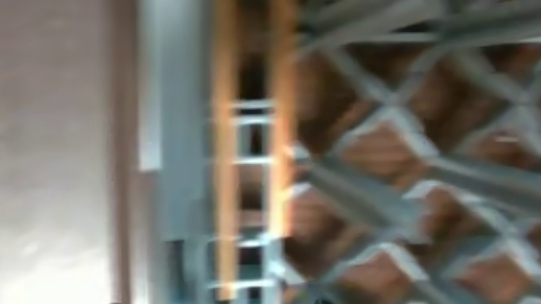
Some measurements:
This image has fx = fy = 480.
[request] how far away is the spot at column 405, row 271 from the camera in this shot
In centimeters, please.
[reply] 21.1 cm
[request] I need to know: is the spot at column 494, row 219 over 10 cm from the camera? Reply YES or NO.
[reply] YES
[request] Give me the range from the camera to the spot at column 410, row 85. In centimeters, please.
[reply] 19.2 cm
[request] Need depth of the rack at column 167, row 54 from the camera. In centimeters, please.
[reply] 9.7 cm
